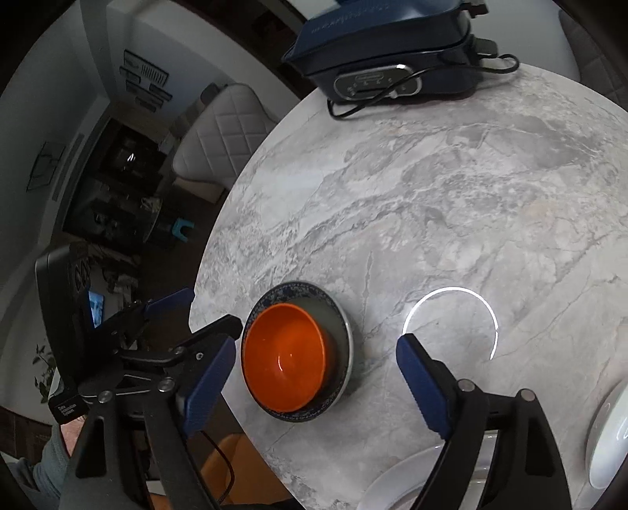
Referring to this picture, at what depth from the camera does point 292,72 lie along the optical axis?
2177mm

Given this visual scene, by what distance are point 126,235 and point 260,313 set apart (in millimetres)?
4025

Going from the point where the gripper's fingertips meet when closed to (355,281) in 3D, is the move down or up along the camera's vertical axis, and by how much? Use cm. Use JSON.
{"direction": "up", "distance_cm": 2.5}

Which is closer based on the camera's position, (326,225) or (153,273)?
(326,225)

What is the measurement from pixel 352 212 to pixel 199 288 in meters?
0.388

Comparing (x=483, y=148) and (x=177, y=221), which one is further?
(x=177, y=221)

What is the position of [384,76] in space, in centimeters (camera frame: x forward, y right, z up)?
(25.9, 10.2, 29.0)

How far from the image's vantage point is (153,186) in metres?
3.269

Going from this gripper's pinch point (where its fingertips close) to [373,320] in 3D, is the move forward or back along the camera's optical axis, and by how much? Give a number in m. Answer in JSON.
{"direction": "forward", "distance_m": 0.120}

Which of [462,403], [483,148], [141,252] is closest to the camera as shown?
[462,403]

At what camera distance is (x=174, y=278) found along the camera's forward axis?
237.2 centimetres

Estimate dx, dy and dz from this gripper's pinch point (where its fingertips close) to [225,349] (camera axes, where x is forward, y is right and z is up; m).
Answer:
(-0.026, -0.044, 0.000)

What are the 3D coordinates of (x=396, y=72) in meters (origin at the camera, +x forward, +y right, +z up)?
(0.242, 0.115, 0.284)

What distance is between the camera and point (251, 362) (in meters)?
0.263

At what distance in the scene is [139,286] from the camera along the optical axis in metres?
3.336

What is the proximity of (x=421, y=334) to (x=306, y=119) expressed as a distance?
1.609 feet

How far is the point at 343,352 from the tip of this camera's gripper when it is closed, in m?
0.094

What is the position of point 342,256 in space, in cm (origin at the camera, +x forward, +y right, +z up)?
(30.0, 3.3, 1.9)

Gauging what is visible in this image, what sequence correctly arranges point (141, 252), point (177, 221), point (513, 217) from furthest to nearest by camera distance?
point (141, 252), point (177, 221), point (513, 217)

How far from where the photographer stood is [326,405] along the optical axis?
194mm

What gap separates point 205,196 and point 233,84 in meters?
1.487

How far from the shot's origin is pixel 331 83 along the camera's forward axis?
32.9 centimetres

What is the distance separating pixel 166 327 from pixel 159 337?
216 millimetres

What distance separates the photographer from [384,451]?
0.192 metres

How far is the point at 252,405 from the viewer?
31.4 centimetres

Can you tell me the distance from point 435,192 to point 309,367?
0.246 metres

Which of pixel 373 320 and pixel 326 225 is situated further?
pixel 326 225
